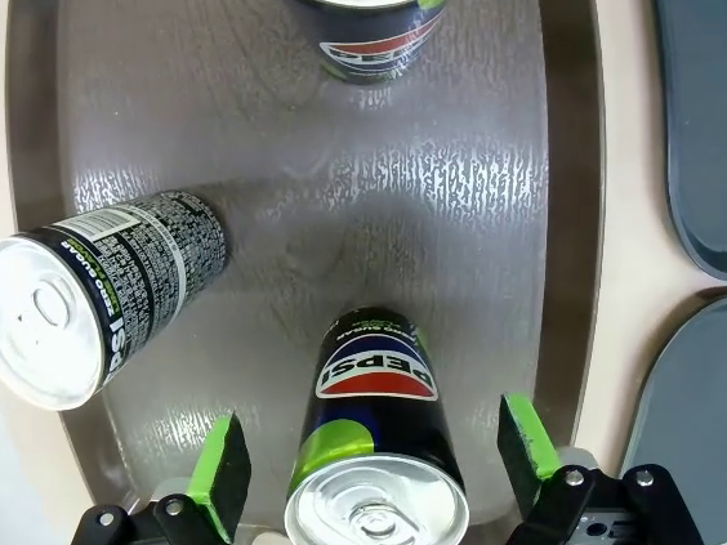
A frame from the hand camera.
The distance separating the brown tray seen at [299, 204] and the upright can seen at [374, 391] is roughly 0.103m.
Looking at the upright can seen at [374, 391] and the spot at [362, 242], the camera sits closer to the upright can seen at [374, 391].
For the spot at [638, 472] versus the brown tray seen at [299, 204], closer to the camera is the spot at [638, 472].
Out of the spot at [531, 482] and the spot at [340, 214], the one further from the camera is the spot at [340, 214].
The image puts the spot at [57, 183] at a depth of 0.209m.
The distance between the lens and the spot at [245, 40] is 0.192m.
Measured from the camera, the spot at [623, 75] is 0.193m away.
The real-world distance between the spot at [57, 183] and the spot at [623, 75] is approximately 0.297m.
